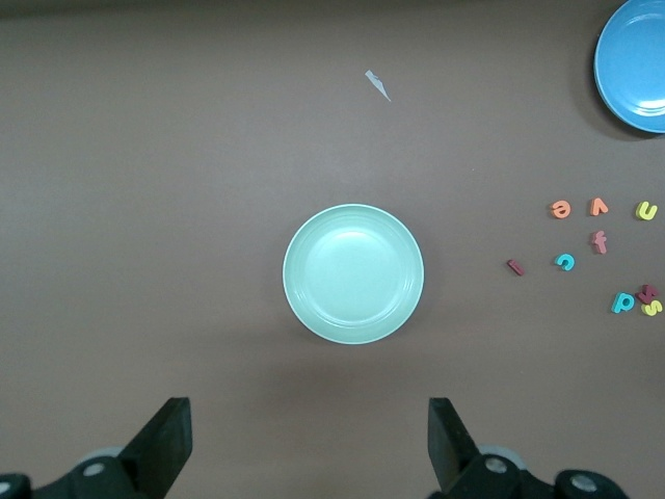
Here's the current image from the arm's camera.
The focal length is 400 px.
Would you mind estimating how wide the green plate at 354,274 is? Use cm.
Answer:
About 19.7cm, judging by the image.
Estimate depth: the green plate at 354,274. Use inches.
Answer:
The depth is 23.0in.
